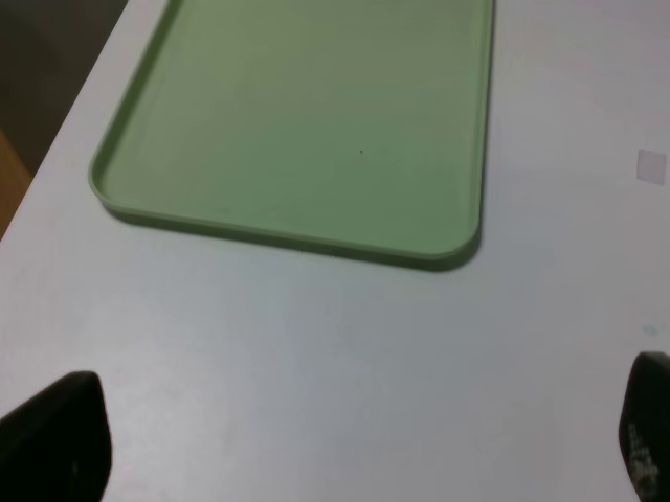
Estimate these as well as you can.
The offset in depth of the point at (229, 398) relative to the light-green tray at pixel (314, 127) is -101 millimeters.
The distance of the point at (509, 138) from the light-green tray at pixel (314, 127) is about 139 millimeters.
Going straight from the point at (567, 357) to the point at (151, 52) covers 368 millimeters.
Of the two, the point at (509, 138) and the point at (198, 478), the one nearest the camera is the point at (198, 478).
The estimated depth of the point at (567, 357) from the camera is 365 millimeters.
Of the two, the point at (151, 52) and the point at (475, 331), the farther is the point at (151, 52).
